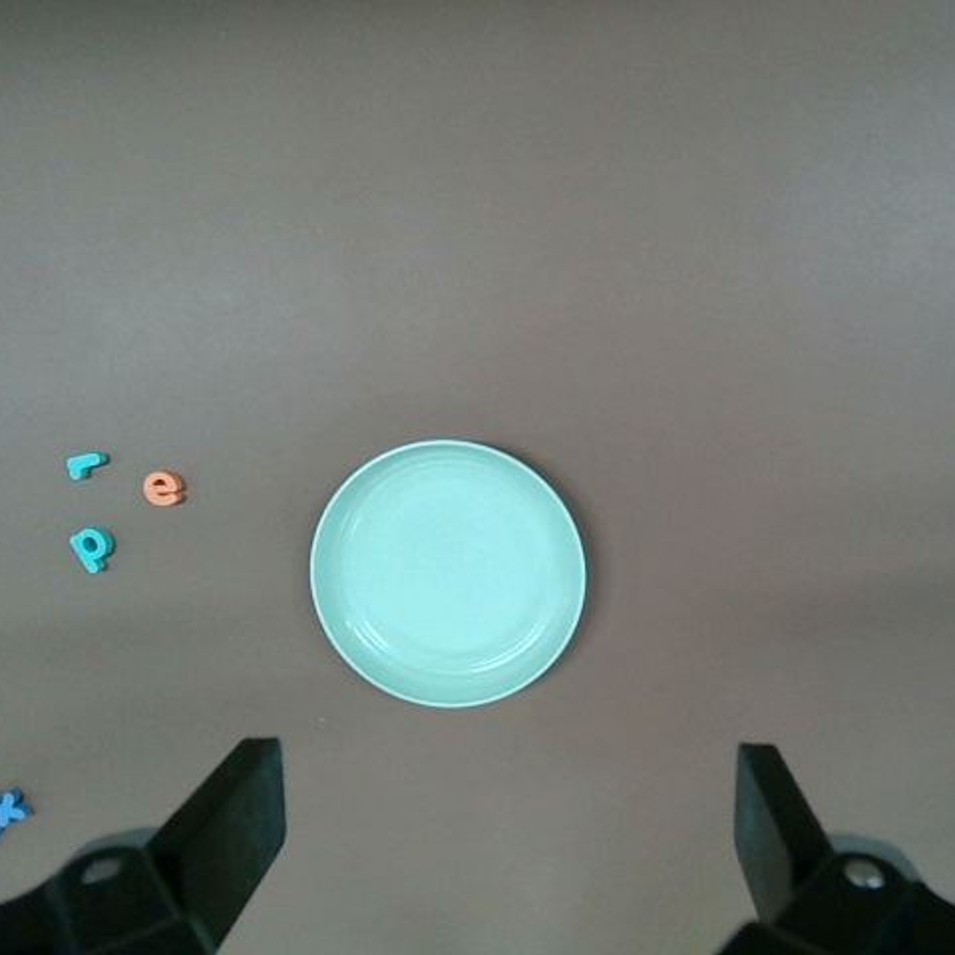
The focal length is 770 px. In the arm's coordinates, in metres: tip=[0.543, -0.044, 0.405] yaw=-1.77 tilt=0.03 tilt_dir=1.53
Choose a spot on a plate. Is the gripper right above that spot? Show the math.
Plate: pixel (446, 552)
Going straight down, the gripper lands at: (564, 494)
Error right in the picture: about -0.088 m
Error up in the picture: about -0.042 m
Picture right, in the arm's axes = (cos(yaw), sin(yaw)) = (cos(-1.77), sin(-1.77)) = (-0.198, -0.980)
Picture up, in the arm's axes = (-sin(yaw), cos(yaw)) = (0.980, -0.198)
Move = error right * picture right + error up * picture up = -0.088 * (-0.198, -0.980) + (-0.042) * (0.980, -0.198) = (-0.024, 0.095) m
Target = tip + move = (0.543, -0.044) + (-0.024, 0.095) = (0.519, 0.051) m
Distance to move = sqrt((-0.024)^2 + 0.095^2) = 0.098 m
Lined up (within 0.02 m)? 0.098 >= 0.02, so no
